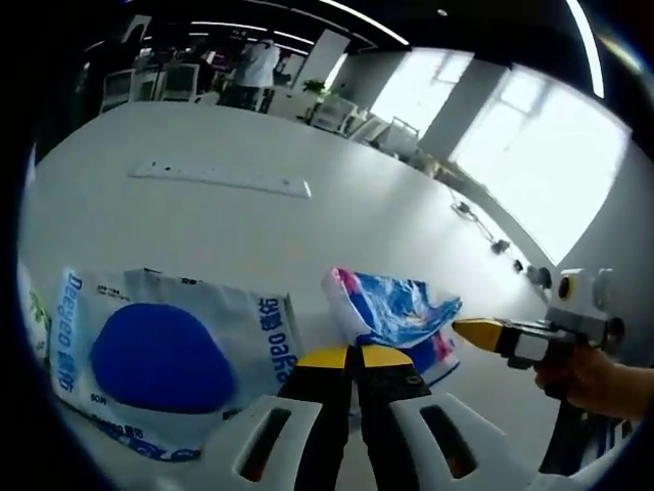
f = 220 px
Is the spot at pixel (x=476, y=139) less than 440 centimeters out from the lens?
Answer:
yes
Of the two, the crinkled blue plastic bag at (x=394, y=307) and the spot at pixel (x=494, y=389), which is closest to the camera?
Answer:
the crinkled blue plastic bag at (x=394, y=307)
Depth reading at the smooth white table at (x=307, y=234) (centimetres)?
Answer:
about 26.2 centimeters
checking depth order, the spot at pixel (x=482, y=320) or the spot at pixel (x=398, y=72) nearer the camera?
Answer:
the spot at pixel (x=482, y=320)
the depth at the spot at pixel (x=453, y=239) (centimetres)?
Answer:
about 51.4 centimeters
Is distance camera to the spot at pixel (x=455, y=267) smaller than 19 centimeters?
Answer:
no
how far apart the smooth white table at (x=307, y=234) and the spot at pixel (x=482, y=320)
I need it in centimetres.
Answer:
about 21.7 centimeters
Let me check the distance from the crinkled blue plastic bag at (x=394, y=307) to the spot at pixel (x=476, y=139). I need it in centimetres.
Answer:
about 265.6 centimeters
